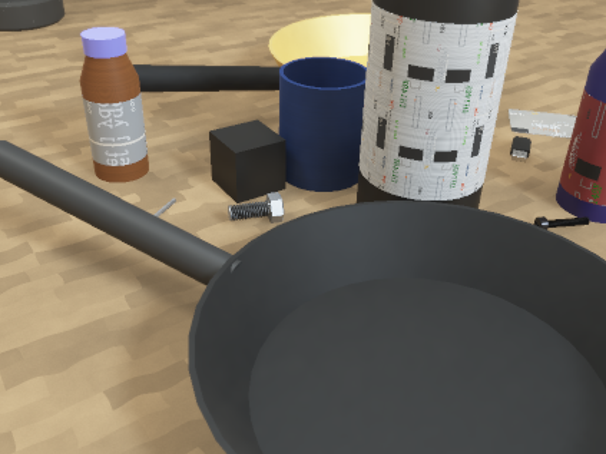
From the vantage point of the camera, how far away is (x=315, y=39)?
745mm

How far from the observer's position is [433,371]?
35.0 centimetres

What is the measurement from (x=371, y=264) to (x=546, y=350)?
11.4cm

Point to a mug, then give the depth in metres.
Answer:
[321, 122], 0.479 metres

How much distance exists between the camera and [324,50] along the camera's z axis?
0.751 meters

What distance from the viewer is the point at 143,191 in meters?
0.506

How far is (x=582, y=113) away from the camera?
0.464 meters

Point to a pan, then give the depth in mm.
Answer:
(430,375), 347 mm

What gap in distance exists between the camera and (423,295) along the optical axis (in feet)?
1.321

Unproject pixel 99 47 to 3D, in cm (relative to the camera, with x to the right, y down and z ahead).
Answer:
(-14.2, -12.5, 46.3)

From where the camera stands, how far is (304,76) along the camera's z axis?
0.525 meters

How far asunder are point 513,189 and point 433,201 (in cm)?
12.7

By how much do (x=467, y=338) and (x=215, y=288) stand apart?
14.5cm

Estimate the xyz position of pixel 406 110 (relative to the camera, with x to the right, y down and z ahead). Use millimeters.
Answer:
(63, -71, 399)

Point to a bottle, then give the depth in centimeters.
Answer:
(112, 106), 48.1 centimeters

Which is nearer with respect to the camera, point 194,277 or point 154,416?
point 154,416

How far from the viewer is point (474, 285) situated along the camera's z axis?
40.9 cm

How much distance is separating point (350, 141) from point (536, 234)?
0.529 feet
